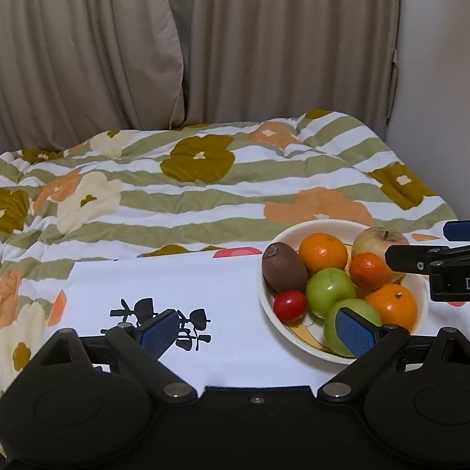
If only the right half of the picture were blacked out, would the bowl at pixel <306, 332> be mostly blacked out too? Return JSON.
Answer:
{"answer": "yes"}
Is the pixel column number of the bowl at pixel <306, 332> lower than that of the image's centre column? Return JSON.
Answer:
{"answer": "no"}
